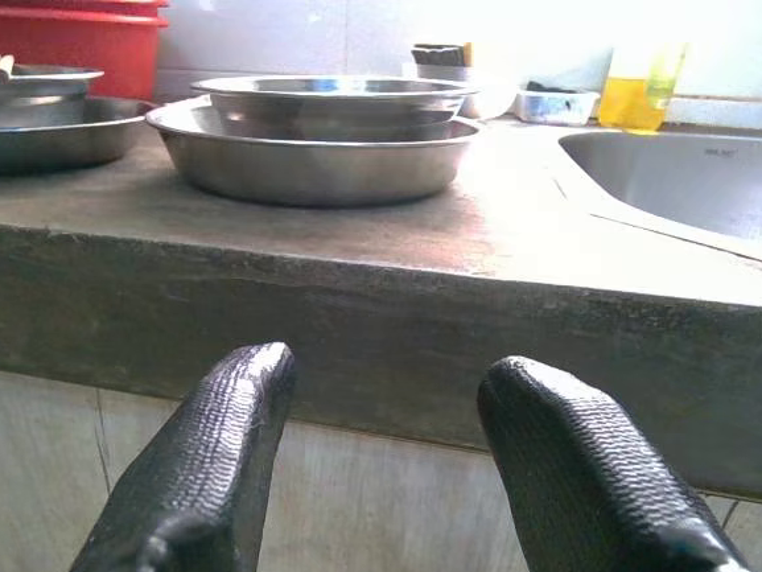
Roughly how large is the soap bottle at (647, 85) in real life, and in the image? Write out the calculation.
Physical span: about 7.2 cm
Endpoints: (607, 74), (672, 92)
Apparent span = sqrt((672 - 607)^2 + (92 - 74)^2) = 67 px
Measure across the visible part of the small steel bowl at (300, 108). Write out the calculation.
Physical span: about 12.3 cm
Endpoints: (215, 108), (458, 108)
Apparent span = 458 - 215 = 243 px
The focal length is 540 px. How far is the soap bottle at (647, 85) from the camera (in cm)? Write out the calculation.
Depth = focal length * physical span / apparent span = 540 * 7.2 / 67 = 58.0 cm
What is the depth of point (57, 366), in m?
0.253
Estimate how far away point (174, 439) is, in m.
0.067
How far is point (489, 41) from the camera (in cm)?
66.0
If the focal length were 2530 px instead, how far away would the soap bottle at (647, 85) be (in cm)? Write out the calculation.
Depth = focal length * physical span / apparent span = 2530 * 7.2 / 67 = 271.9 cm
